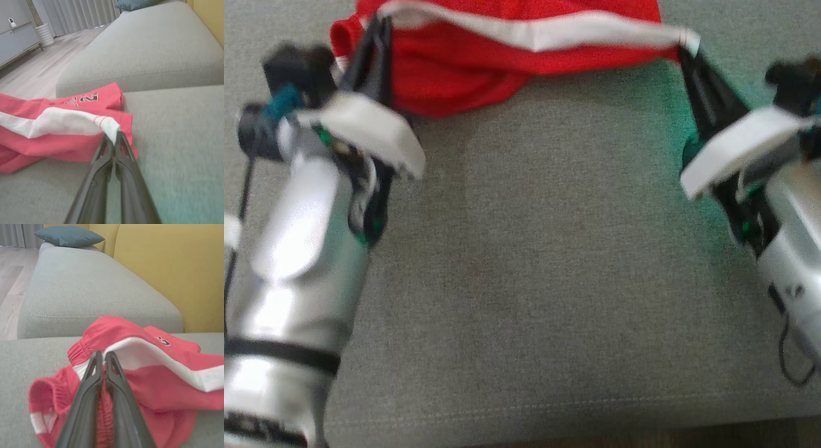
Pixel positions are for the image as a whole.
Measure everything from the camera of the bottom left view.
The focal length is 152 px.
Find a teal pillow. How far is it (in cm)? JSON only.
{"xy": [69, 235], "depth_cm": 125.1}
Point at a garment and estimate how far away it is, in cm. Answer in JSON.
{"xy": [168, 380], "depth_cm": 14.1}
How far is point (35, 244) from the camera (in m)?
2.887
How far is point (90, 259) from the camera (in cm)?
91.0
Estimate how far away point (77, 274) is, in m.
0.618
